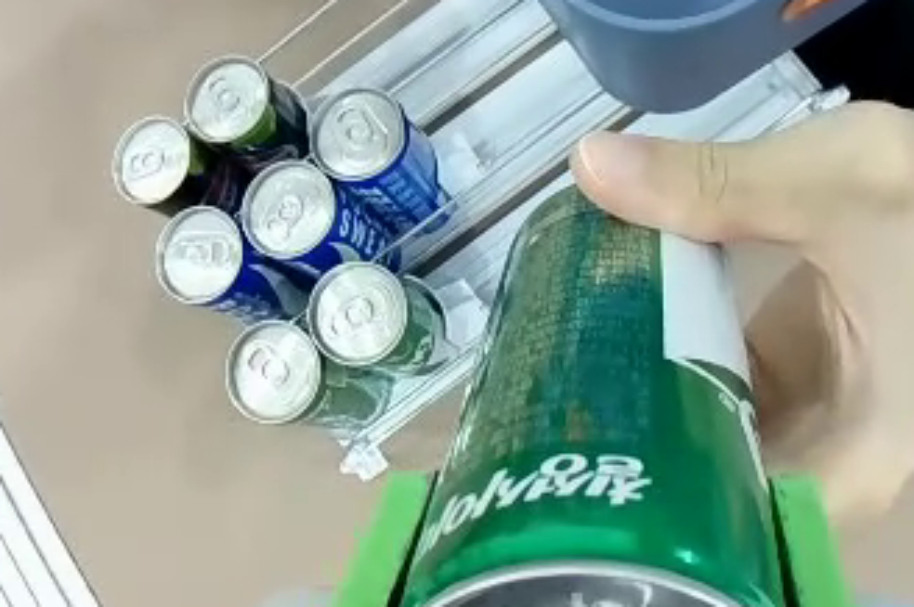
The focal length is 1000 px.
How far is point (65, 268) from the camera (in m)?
0.663
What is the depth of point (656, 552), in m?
0.102
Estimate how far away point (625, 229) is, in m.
0.196
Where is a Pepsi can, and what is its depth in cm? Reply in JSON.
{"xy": [369, 143], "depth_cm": 50.4}
